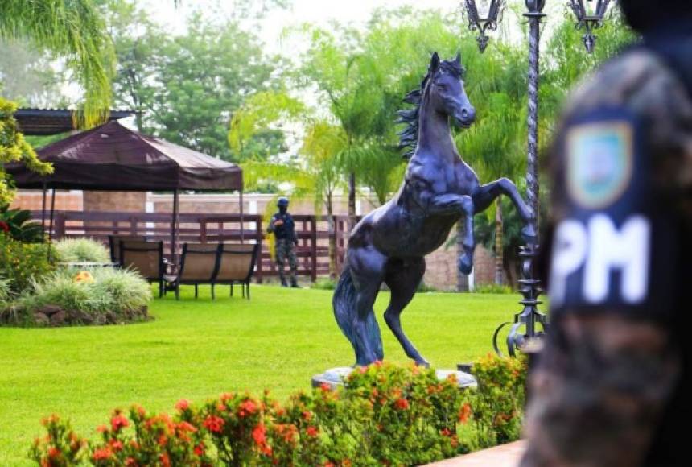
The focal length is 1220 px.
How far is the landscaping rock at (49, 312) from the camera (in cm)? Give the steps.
Endpoints: (39, 309), (62, 311)
Real size ≈ 29.0 cm
Size in pixels = √((62 − 39)² + (311 − 309)²) = 23 px
Distance = focal length × real size ÷ size in pixels = 1220 × 29.0 ÷ 23 = 1538.3 cm
